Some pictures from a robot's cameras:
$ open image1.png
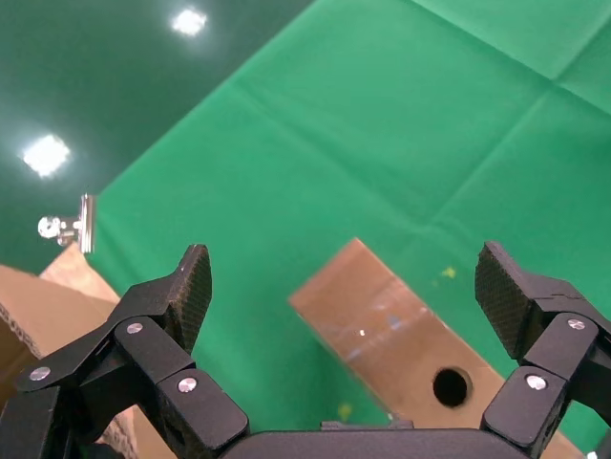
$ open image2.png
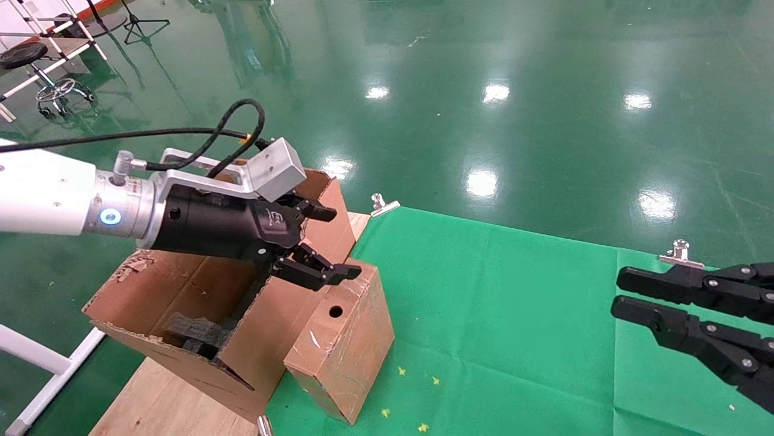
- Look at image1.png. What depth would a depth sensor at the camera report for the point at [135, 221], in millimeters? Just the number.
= 489
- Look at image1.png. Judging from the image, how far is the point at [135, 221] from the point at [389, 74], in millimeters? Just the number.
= 362
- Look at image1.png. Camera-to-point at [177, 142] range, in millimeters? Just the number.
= 513
